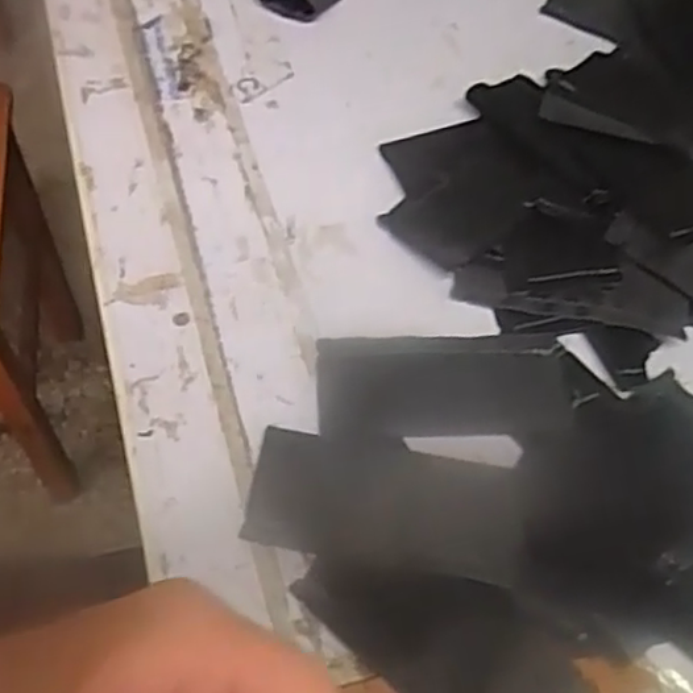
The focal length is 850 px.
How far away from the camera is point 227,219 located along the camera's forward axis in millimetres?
441

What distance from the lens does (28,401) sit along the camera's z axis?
36.31 inches

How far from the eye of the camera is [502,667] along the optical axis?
0.324 m

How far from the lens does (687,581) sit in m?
0.350

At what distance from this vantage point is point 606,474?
0.375 m

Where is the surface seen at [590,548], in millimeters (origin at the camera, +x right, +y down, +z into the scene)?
(102, 85, 352)

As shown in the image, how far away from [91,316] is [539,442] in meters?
1.158

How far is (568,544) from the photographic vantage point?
35.3 cm

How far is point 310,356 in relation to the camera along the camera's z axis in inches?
15.94

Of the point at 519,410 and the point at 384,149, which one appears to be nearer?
the point at 519,410

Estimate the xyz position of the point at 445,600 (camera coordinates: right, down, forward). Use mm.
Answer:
(40, 102, 337)

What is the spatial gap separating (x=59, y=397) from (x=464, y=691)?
1023 mm

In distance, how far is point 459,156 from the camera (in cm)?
47.5

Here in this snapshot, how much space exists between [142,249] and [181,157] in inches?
2.59

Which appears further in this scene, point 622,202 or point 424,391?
point 622,202

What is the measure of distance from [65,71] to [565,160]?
0.944 feet

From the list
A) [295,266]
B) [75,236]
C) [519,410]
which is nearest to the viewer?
[519,410]

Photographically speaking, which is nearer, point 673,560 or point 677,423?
point 673,560

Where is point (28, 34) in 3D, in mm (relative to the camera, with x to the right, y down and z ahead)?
(-632, -618, 1692)

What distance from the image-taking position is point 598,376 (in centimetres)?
41.1

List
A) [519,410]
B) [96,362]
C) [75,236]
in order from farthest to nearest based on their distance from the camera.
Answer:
[75,236], [96,362], [519,410]

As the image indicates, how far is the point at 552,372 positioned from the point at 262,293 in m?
0.147

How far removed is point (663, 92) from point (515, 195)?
0.122m
